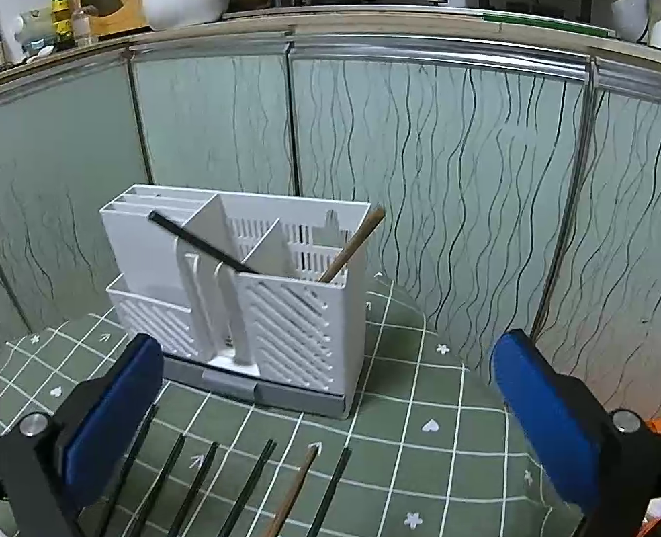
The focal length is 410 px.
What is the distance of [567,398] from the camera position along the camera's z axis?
7.9 centimetres

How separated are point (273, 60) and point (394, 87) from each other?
0.703 feet

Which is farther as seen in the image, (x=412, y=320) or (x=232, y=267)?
(x=412, y=320)

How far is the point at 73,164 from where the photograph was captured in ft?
2.45

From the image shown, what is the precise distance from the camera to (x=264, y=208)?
0.35 metres

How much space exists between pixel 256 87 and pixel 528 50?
442 millimetres

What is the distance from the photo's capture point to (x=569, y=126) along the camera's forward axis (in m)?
0.43

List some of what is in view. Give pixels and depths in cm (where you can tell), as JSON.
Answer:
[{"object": "wooden chopstick", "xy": [348, 251]}, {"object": "black chopstick", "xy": [203, 246], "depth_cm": 26.8}, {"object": "white slotted utensil holder", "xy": [237, 307], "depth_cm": 32.0}, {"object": "green checked cloth", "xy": [398, 468], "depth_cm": 32.7}]

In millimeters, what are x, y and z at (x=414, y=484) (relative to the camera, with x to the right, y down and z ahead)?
(70, 185, 312)

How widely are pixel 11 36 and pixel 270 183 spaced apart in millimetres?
1044

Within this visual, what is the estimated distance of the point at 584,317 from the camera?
1.776 feet

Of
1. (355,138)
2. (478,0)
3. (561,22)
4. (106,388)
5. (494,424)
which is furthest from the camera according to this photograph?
(478,0)

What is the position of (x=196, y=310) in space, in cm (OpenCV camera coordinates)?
(-11.5, 3.8, 34.2)

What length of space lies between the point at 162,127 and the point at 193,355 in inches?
25.33

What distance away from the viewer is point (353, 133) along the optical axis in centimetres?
60.6

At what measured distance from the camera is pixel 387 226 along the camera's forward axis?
664mm

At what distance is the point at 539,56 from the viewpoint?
40.7 cm

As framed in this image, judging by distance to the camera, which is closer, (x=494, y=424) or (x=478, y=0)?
(x=494, y=424)
